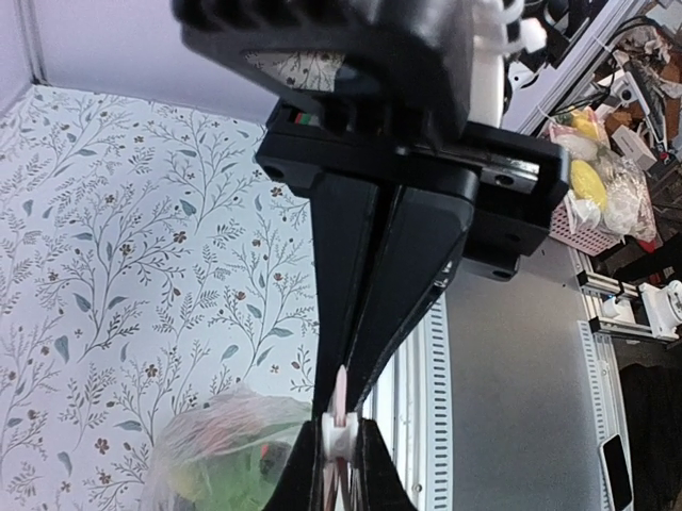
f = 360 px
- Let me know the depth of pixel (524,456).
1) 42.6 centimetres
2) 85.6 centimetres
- 1
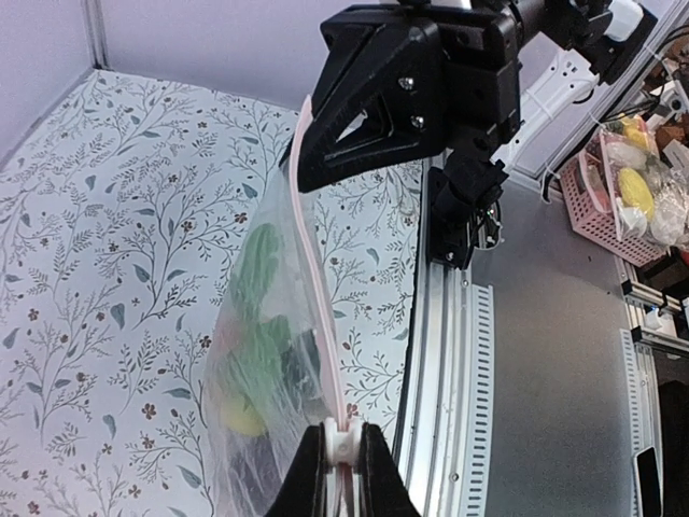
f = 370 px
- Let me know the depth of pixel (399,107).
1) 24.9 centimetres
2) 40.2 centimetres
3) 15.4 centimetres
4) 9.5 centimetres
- 3
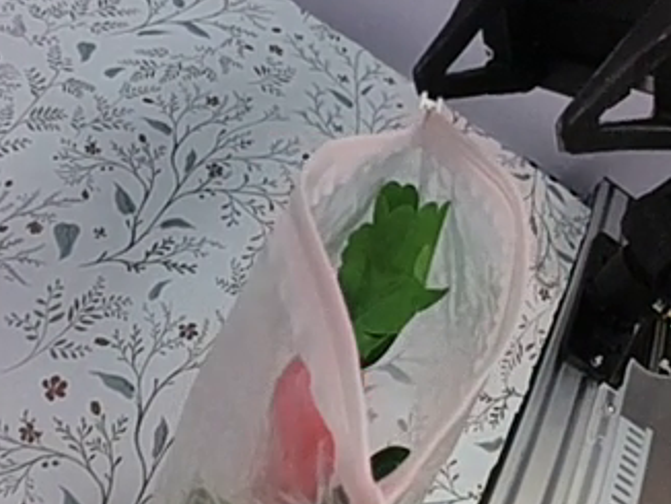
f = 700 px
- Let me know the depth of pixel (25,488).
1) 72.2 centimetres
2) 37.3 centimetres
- 2
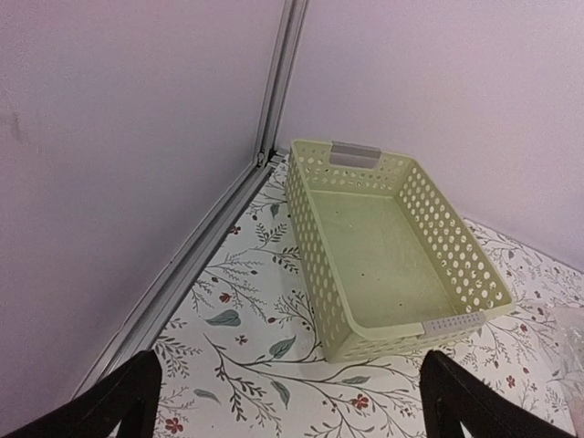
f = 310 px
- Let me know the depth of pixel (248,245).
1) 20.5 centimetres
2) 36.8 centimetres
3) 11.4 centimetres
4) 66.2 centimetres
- 2
